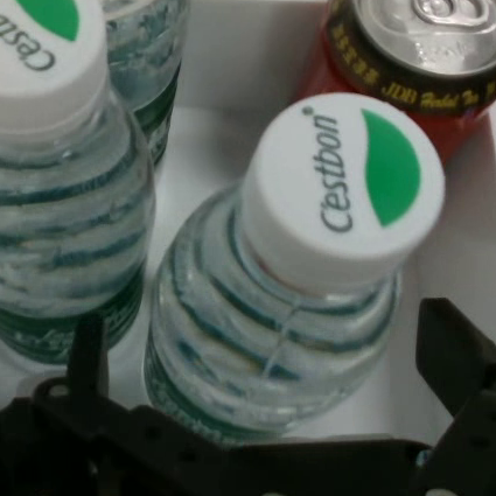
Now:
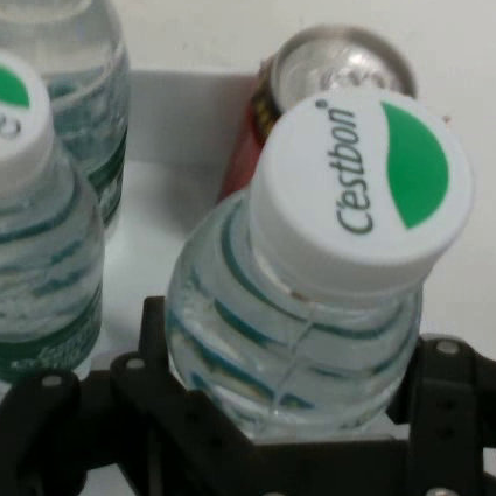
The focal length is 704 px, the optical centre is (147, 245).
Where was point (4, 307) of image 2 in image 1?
[33, 277]
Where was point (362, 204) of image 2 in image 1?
moved
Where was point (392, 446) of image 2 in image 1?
on the gripper
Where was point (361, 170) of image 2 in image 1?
moved
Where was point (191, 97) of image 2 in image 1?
[250, 30]
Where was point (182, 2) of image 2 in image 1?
out of view
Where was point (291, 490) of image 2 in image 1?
on the gripper
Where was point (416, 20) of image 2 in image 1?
out of view
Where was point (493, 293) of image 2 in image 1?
out of view
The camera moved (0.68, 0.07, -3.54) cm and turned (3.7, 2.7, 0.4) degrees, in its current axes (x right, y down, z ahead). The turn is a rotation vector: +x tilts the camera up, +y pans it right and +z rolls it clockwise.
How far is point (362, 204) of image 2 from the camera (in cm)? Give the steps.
Match in image 1: it moved, so can't triangulate
Estimated depth ≈ 11.8 cm
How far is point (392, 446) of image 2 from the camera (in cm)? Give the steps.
Match in image 1: it moves with the camera, so can't triangulate
Estimated depth ≈ 11.8 cm
